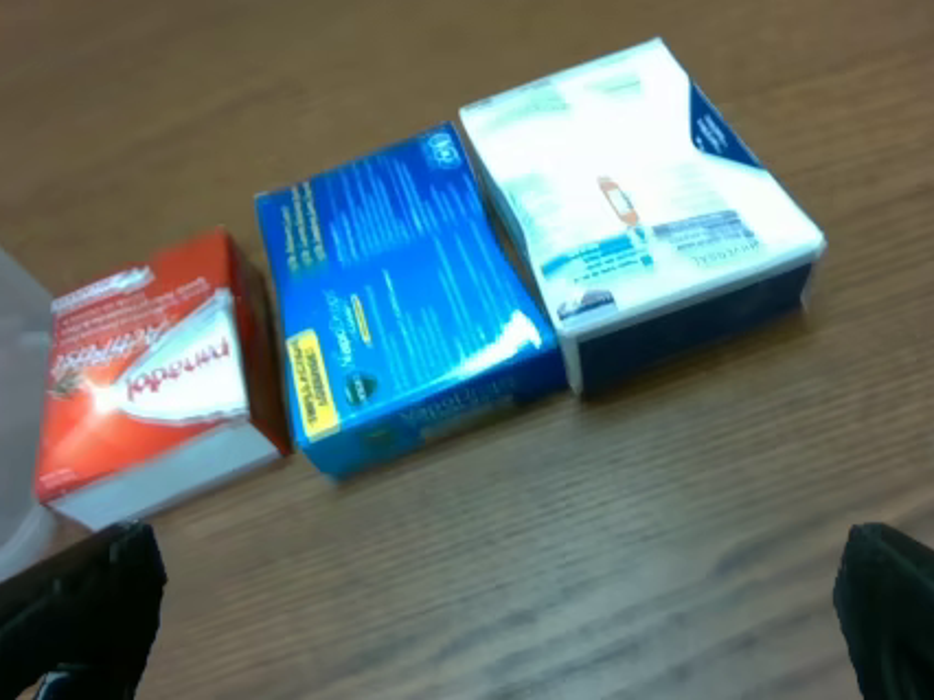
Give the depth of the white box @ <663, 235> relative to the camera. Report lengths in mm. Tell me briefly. 206 mm.
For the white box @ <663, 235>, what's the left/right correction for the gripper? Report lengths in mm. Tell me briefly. Something like 50 mm right.
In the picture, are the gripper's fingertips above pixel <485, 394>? No.
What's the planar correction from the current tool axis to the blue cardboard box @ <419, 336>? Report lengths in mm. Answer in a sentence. It's 22 mm left and 29 mm down in the gripper's frame.
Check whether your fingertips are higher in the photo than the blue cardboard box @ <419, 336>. No.
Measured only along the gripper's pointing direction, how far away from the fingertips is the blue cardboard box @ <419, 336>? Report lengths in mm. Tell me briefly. Close to 122 mm.
